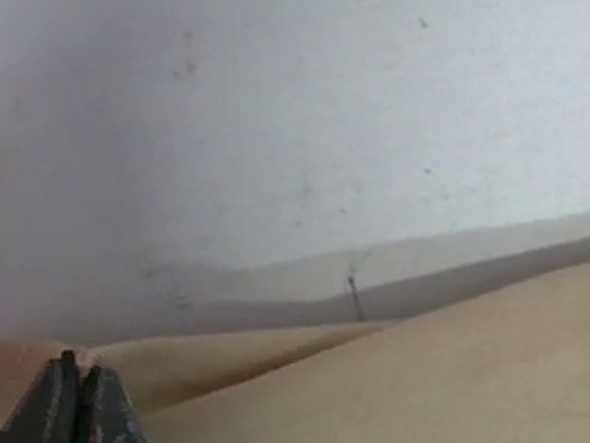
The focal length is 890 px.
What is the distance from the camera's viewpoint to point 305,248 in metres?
0.18

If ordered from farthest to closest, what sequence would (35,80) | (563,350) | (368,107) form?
(563,350), (368,107), (35,80)

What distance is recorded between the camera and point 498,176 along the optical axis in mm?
188

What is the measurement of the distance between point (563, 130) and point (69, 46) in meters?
0.10

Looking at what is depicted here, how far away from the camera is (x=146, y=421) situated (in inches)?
6.80

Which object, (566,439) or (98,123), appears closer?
(98,123)

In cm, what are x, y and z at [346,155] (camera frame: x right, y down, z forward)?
(0.9, -1.2, 17.6)

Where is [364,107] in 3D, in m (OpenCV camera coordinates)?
(0.012, -0.021, 0.175)

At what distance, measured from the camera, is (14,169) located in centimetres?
15.5

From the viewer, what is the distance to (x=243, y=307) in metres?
0.18

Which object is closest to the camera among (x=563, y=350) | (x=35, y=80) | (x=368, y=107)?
(x=35, y=80)

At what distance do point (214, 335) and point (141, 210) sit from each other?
0.097ft

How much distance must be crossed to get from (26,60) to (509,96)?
0.09 m

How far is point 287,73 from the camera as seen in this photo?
0.550ft

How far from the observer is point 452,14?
17.5 cm

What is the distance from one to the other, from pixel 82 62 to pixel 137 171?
0.02m

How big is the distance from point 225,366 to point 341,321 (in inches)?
1.03

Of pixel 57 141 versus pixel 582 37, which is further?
pixel 582 37

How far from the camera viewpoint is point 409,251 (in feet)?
0.61

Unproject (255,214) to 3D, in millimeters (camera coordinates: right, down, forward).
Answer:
(-8, -1, 173)

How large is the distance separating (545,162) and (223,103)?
0.223 feet

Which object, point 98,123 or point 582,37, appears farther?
point 582,37

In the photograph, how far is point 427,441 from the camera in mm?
195
